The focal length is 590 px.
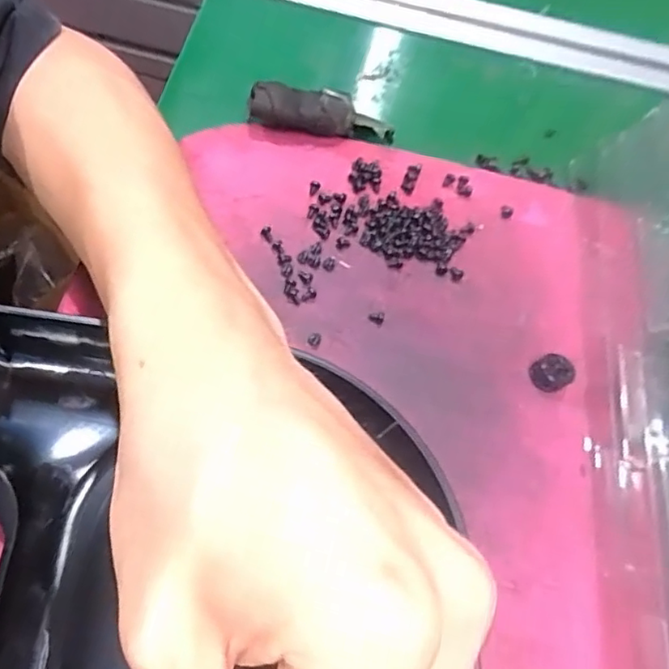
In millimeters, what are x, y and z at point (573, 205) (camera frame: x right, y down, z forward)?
(110, -62, 317)

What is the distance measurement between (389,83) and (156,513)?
11.47 inches

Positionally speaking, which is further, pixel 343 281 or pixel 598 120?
pixel 598 120

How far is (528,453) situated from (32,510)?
0.19m

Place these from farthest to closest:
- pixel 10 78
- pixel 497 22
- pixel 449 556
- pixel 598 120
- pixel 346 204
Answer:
pixel 497 22
pixel 598 120
pixel 346 204
pixel 10 78
pixel 449 556

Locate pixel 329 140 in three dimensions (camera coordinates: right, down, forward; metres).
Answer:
(-0.006, -0.095, 0.299)

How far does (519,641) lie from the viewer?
221 millimetres

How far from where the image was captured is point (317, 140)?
29.8 centimetres

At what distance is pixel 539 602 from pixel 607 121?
235mm

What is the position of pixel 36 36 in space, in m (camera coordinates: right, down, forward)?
(-0.132, -0.132, 0.243)

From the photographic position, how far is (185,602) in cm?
11.2

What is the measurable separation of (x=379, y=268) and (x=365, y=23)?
165 millimetres

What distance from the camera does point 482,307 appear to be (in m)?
0.28

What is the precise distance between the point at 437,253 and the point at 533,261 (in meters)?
0.05

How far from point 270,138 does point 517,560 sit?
8.40 inches

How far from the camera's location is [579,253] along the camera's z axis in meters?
0.30

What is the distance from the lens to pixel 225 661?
4.56 inches

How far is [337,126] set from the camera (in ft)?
0.98

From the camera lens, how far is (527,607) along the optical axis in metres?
0.23

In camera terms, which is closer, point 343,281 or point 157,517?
point 157,517

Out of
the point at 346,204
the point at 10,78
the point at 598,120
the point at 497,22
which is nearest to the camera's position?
the point at 10,78

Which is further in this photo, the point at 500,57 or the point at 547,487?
the point at 500,57

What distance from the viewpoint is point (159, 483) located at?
119mm
